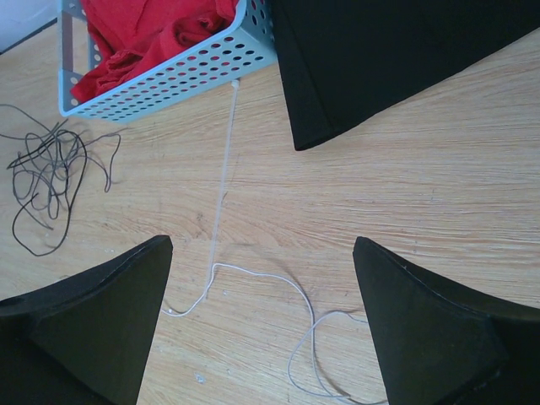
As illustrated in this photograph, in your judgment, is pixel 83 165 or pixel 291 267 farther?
pixel 83 165

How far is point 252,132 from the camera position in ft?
1.144

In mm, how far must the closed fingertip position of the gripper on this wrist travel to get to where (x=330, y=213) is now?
162

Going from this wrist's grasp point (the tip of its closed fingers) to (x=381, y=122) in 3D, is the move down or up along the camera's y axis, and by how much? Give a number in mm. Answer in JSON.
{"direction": "up", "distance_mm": 84}

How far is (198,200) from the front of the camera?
38.7 cm

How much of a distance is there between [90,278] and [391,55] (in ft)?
0.855

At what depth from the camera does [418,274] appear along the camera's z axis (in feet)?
0.306

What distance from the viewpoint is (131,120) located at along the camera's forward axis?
0.454 meters

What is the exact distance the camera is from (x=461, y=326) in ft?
0.209

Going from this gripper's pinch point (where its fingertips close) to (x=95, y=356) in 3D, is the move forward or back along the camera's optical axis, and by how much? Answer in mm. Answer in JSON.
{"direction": "back", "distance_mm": 61}

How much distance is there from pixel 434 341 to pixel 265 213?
263 millimetres

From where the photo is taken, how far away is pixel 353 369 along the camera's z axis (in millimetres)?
275

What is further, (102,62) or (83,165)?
(83,165)

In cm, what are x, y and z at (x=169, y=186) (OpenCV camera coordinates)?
(-11.7, -1.7, 41.6)

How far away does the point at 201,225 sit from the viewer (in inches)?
15.04

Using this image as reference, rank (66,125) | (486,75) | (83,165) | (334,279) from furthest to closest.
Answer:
(66,125)
(83,165)
(334,279)
(486,75)

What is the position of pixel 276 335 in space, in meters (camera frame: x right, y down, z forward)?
(0.015, 0.132, 0.319)

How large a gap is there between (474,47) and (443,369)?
0.249 meters

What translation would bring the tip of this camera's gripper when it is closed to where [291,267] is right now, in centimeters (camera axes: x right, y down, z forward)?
(3.4, 4.7, 16.5)

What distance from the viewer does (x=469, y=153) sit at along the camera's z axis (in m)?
0.237

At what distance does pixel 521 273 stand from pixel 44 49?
0.793 m

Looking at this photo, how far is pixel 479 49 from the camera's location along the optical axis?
0.763ft

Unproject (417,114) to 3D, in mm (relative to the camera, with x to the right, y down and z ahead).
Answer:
(125, -69, 259)

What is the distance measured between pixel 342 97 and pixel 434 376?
23.4cm

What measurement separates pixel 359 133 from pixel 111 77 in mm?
279

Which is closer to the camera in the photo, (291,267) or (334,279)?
(334,279)

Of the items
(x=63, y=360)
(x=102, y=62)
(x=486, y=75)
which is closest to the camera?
(x=63, y=360)
